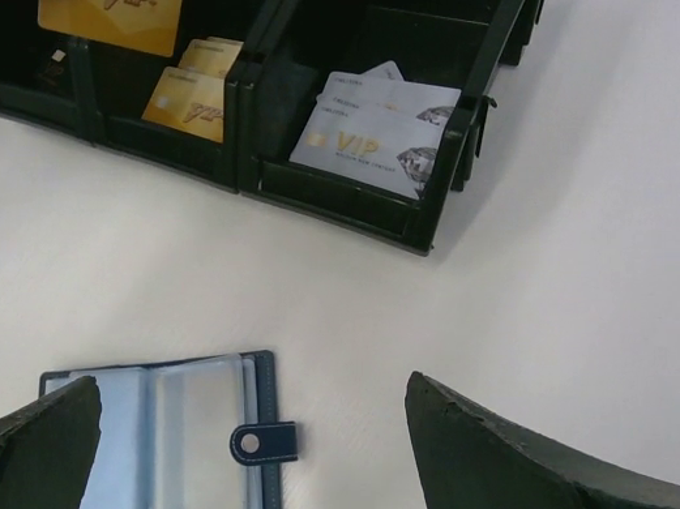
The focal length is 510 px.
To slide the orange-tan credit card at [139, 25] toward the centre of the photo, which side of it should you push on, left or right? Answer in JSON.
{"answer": "left"}
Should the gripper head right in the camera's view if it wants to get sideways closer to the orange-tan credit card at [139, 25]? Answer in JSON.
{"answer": "no"}
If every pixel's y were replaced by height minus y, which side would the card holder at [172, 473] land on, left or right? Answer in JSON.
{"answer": "left"}
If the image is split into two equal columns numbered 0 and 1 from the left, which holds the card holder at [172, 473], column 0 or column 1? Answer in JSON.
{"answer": "column 0"}
